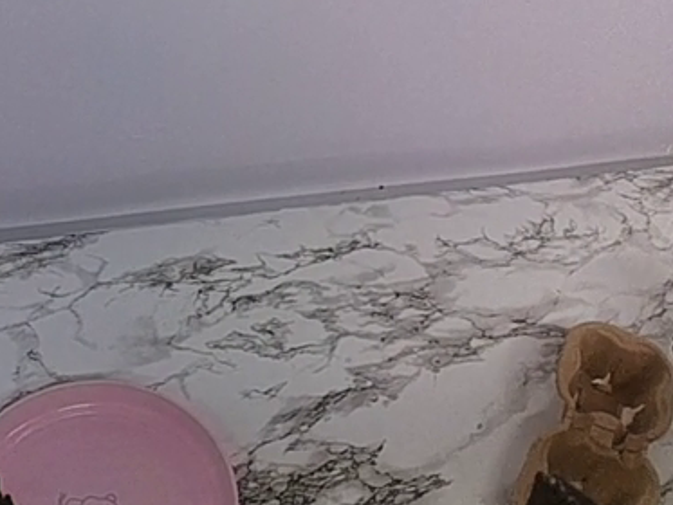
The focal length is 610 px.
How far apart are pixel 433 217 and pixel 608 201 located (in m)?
0.234

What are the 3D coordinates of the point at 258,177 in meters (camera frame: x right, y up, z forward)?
(-0.082, 0.079, 0.638)

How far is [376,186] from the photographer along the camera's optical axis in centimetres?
68.4

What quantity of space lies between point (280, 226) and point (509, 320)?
240 millimetres

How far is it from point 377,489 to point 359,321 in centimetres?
15.7

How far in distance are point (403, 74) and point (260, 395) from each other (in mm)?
348

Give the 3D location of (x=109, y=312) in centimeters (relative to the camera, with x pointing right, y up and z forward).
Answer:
(-19.6, -5.5, 50.3)

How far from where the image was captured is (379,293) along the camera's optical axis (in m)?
0.551

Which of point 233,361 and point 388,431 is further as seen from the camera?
point 233,361

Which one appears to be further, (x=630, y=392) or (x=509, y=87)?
(x=509, y=87)

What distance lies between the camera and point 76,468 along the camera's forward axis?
387 mm

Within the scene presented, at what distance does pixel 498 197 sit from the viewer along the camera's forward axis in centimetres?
67.5

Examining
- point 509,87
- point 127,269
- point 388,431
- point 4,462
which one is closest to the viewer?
point 4,462

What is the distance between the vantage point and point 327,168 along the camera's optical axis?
655 mm

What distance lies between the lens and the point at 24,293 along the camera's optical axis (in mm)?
506

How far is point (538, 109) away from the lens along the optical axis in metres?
0.682

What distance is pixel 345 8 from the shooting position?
1.752 ft

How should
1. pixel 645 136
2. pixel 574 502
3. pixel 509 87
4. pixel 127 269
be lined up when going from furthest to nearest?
1. pixel 645 136
2. pixel 509 87
3. pixel 127 269
4. pixel 574 502

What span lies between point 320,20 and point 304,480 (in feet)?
1.297

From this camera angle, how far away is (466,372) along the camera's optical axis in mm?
494

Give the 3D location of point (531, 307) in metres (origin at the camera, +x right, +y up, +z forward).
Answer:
(0.183, -0.053, 0.553)

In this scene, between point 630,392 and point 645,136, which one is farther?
point 645,136

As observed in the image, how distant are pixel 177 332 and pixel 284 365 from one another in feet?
0.307
